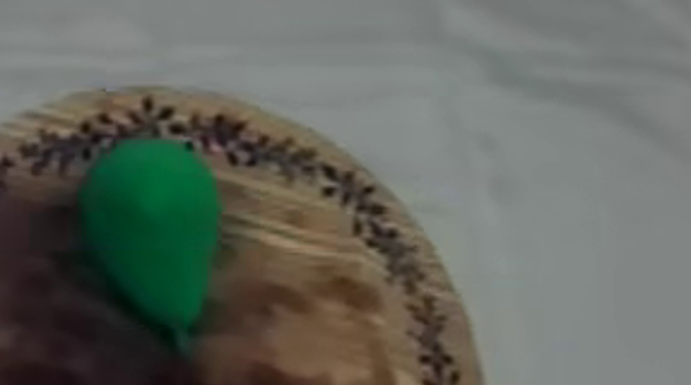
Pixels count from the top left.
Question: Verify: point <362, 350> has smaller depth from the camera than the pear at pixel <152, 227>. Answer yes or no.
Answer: no

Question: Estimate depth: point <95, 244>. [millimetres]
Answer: 390 millimetres

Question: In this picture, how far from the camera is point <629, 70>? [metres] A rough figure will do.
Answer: 0.57 metres

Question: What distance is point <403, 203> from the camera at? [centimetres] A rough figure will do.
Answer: 48 centimetres

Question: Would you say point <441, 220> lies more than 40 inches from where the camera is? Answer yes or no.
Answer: no

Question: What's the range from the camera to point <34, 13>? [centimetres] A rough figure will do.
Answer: 43 centimetres

